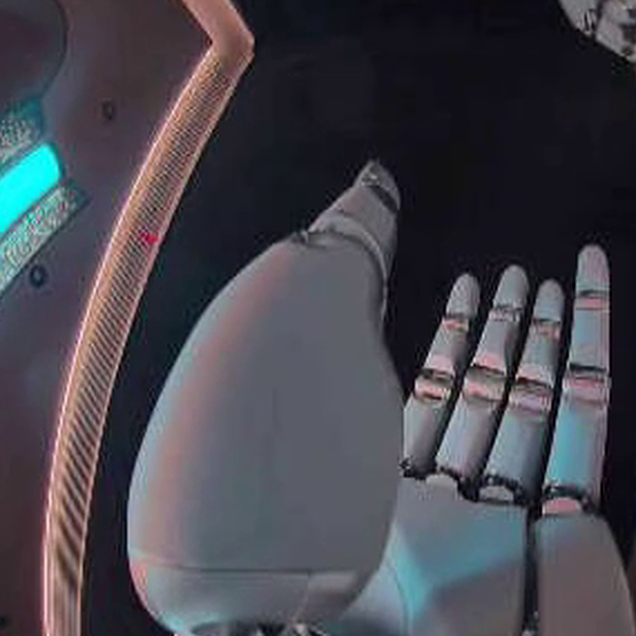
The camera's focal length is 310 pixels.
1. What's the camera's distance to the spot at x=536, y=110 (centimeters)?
Roughly 52.1 cm.
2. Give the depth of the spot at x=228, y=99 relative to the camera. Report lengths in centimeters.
Roughly 133.9 cm.
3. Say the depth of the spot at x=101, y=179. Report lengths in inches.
Roughly 39.0 in.
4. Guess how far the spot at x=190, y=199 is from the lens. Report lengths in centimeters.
Roughly 116.0 cm.
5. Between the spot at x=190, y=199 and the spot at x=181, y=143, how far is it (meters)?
Roughly 0.248 m.
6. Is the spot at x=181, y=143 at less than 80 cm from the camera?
Nope.
